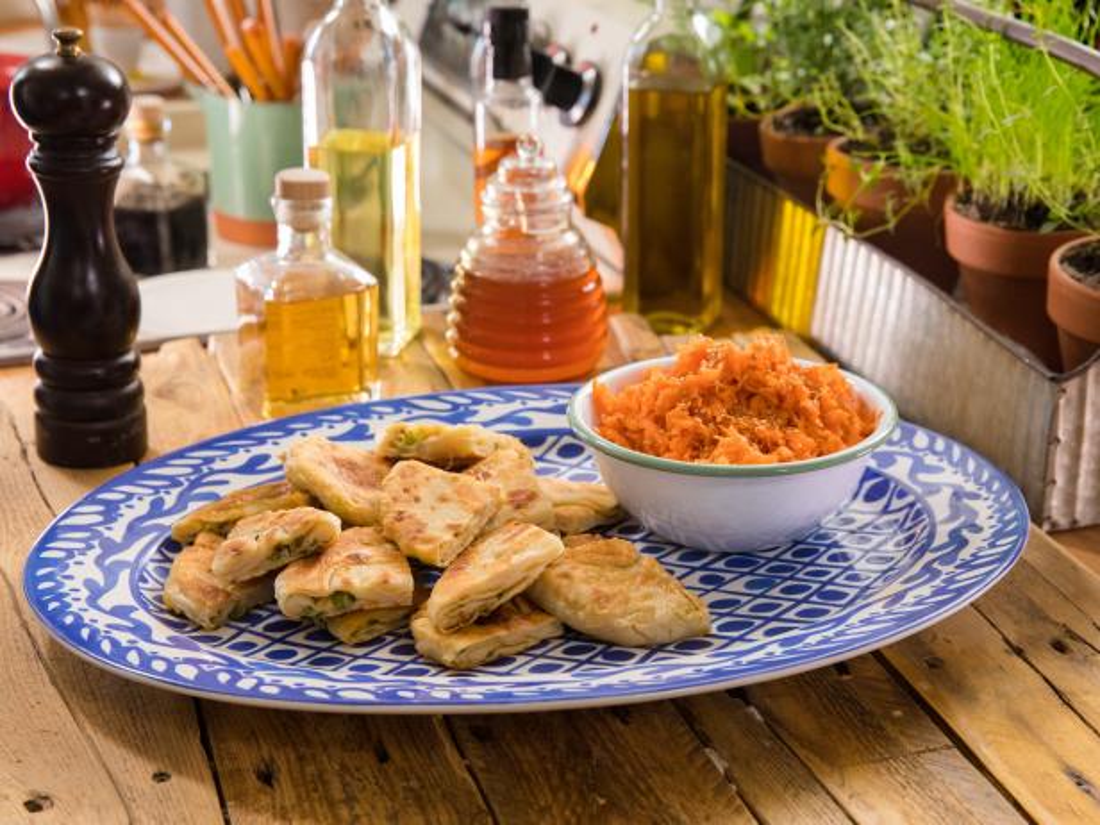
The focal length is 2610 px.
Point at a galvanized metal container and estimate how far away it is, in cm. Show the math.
Position in the image: (920, 349)
Edge pixels: (727, 206), (1099, 481)
Apparent size = sqrt((1099 - 727)^2 + (481 - 206)^2) = 463 px
True size: about 23.6 cm
Depth = focal length * true size / apparent size = 2610 * 23.6 / 463 = 133.0 cm
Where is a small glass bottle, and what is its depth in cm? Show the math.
Position in the image: (306, 309)
Edge pixels: (302, 170), (308, 408)
Apparent size = sqrt((308 - 302)^2 + (408 - 170)^2) = 238 px
True size: about 12.1 cm
Depth = focal length * true size / apparent size = 2610 * 12.1 / 238 = 132.7 cm
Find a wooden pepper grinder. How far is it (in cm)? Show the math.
Position in the image: (79, 261)
Edge pixels: (65, 29), (93, 465)
Apparent size = sqrt((93 - 65)^2 + (465 - 29)^2) = 437 px
True size: about 20.7 cm
Depth = focal length * true size / apparent size = 2610 * 20.7 / 437 = 123.6 cm
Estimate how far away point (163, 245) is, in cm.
164.2
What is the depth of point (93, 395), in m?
1.262
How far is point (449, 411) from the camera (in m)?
1.296
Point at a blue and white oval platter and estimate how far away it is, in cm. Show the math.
Position in the image: (752, 600)
Edge pixels: (24, 586), (1016, 558)
Apparent size = sqrt((1016 - 24)^2 + (586 - 558)^2) = 992 px
True size: about 42.4 cm
Depth = focal length * true size / apparent size = 2610 * 42.4 / 992 = 111.6 cm
